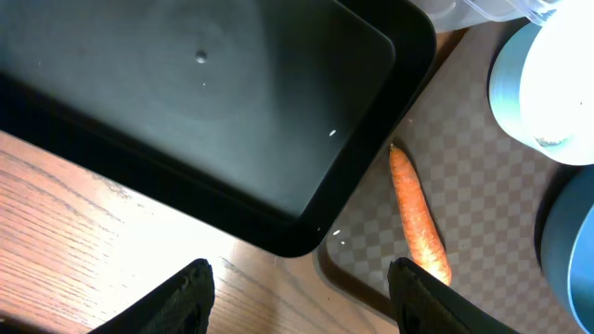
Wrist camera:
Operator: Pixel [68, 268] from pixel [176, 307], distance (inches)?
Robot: 9.2 in
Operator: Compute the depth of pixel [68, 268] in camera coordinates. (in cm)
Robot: 23.7 cm
